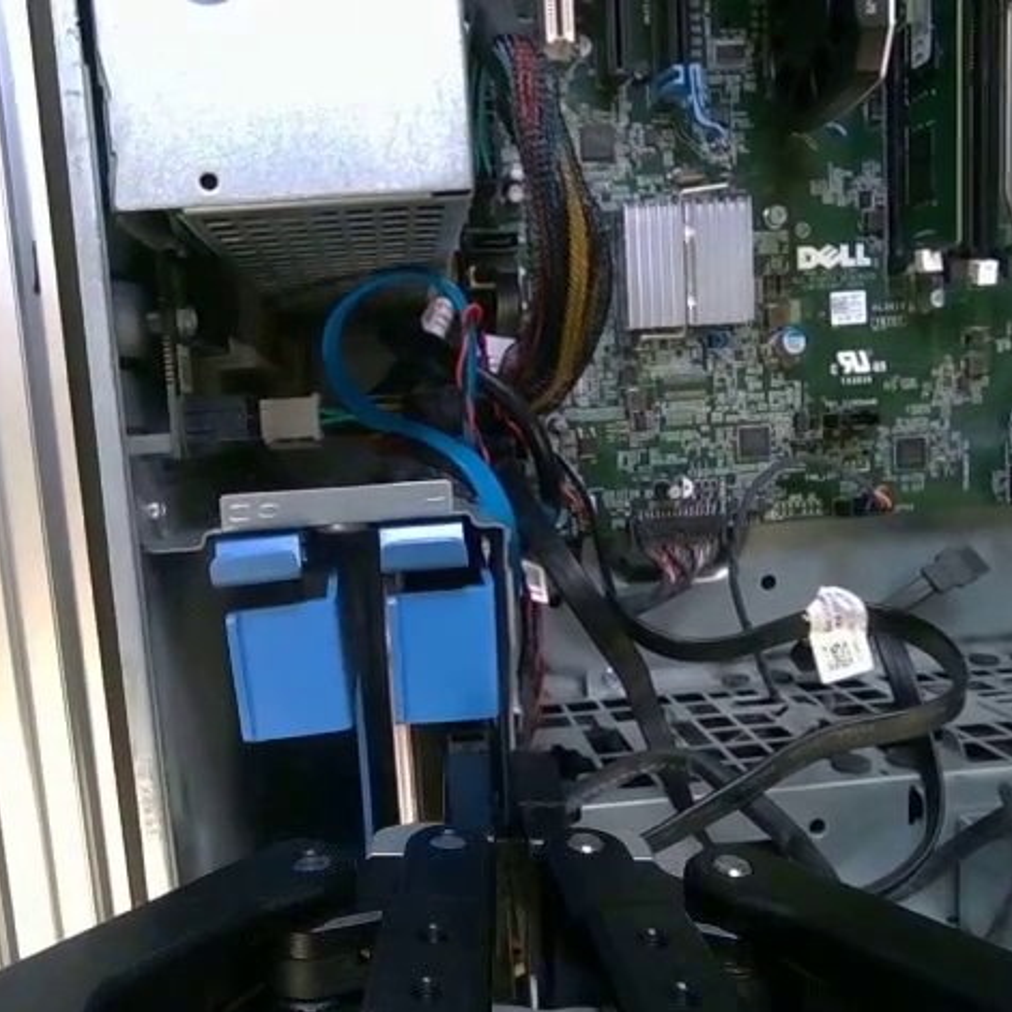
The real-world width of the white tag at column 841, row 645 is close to 1.7 cm.
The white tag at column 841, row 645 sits 28.8 cm from the camera.
